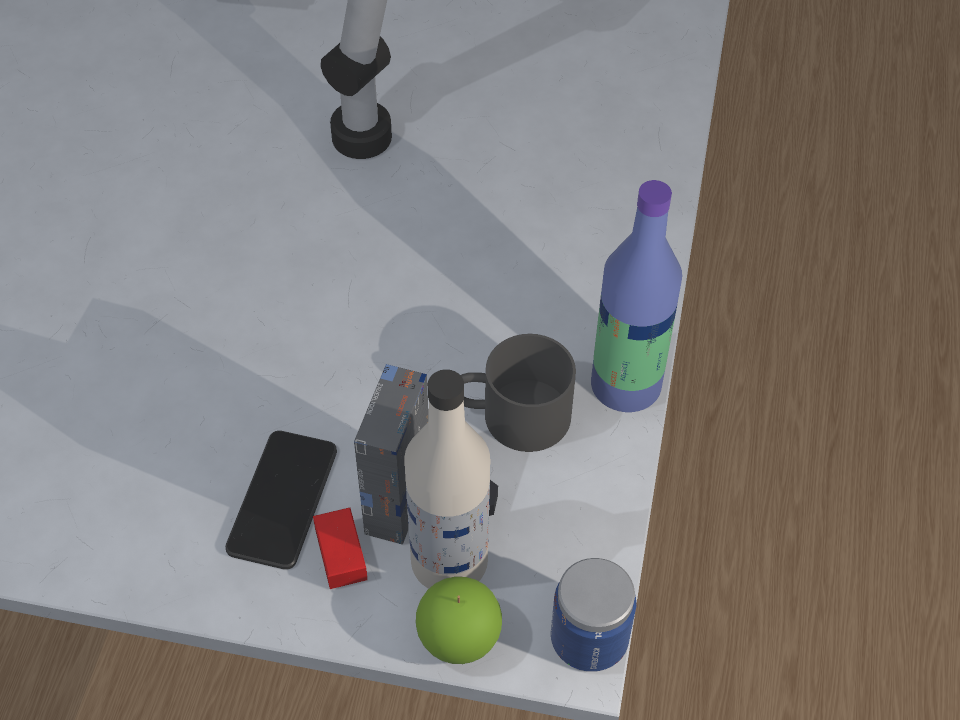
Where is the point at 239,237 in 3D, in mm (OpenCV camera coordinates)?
(-276, -141, 1705)

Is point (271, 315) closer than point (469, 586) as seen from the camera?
No

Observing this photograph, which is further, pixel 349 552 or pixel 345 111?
pixel 345 111

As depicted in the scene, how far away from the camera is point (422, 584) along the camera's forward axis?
1446mm

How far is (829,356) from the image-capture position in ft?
8.769

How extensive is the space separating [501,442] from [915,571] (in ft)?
3.758

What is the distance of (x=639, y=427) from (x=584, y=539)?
0.485ft

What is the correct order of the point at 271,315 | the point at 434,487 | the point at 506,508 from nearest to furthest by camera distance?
the point at 434,487, the point at 506,508, the point at 271,315

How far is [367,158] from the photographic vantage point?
1.774 metres

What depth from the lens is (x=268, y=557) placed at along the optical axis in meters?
1.454

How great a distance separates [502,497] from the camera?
1.505 m

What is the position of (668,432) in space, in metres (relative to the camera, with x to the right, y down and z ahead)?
(0.327, 0.126, 2.575)

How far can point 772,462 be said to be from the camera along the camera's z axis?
254.0cm

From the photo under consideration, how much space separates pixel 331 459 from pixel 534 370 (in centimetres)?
23.4

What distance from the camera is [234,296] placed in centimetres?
165.4

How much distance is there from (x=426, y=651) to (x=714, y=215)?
1644 mm

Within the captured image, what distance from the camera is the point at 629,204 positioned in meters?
1.739
